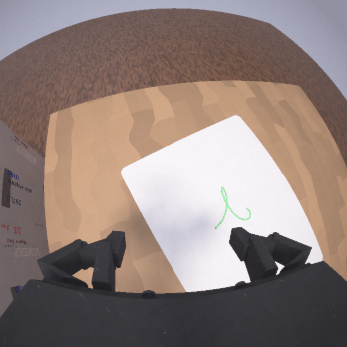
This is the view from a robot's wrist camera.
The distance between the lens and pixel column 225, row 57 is 1900 mm.
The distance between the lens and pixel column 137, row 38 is 1963 mm.
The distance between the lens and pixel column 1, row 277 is 177 mm.
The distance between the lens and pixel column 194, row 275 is 247 mm.
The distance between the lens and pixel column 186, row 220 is 280 mm.
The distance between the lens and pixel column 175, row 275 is 246 mm.
